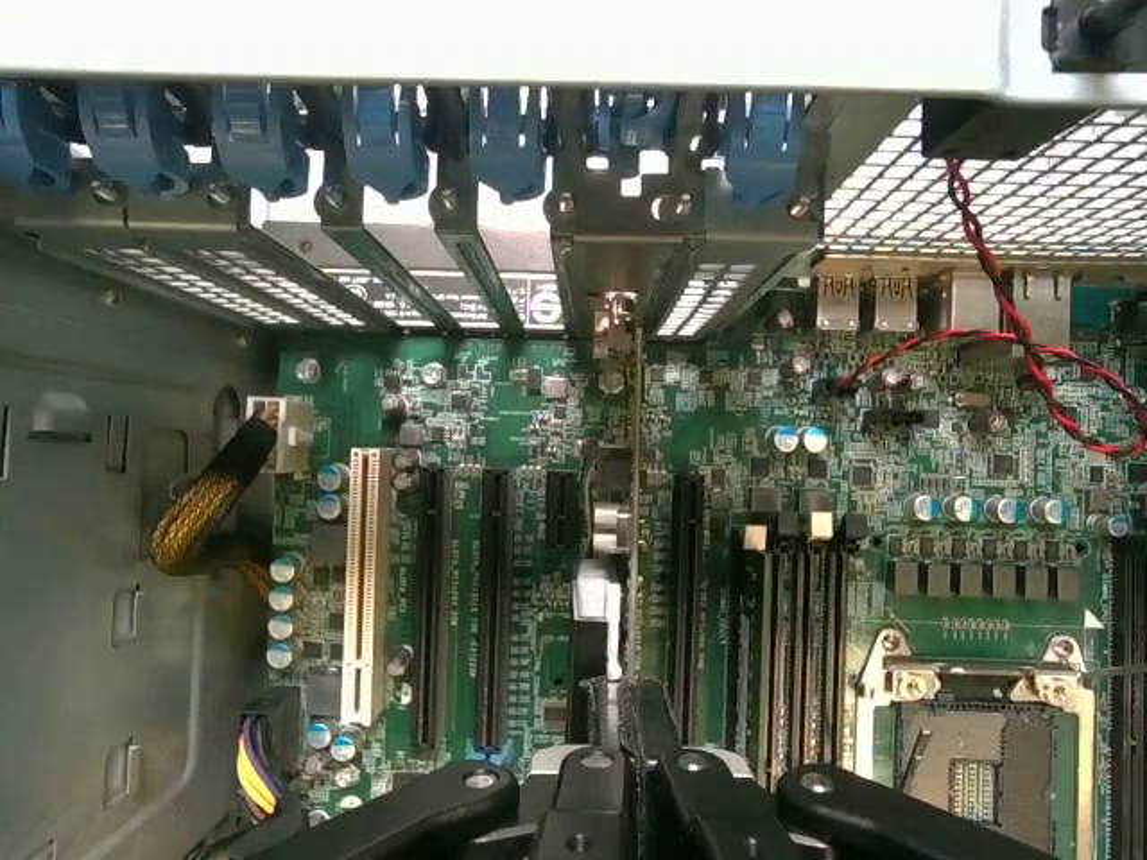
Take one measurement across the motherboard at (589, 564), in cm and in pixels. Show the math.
Real size ≈ 27.7 cm
Opposite edges: (277, 548), (1122, 592)
Size in the image = √((1122 - 277)² + (592 - 548)²) = 846 px
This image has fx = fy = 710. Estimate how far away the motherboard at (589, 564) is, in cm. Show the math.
Depth = focal length × real size / size in the image = 710 × 27.7 / 846 = 23.2 cm
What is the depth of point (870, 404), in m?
0.231
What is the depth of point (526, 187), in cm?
11.7
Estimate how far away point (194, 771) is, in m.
0.204
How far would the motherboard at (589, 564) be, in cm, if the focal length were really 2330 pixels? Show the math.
Depth = focal length × real size / size in the image = 2330 × 27.7 / 846 = 76.3 cm
